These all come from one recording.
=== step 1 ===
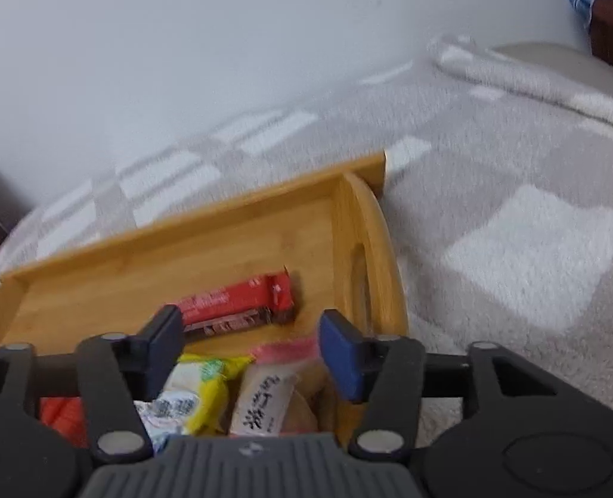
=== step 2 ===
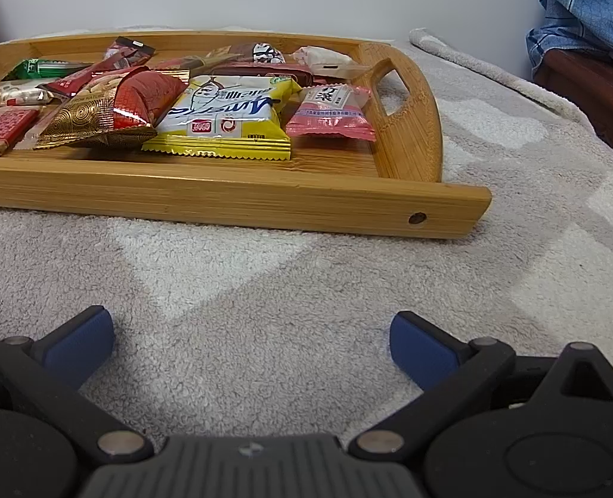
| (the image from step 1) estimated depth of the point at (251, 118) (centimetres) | 53.9 |
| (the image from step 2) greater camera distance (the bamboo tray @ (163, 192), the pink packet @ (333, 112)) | pink packet |
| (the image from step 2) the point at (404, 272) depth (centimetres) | 18.5 |
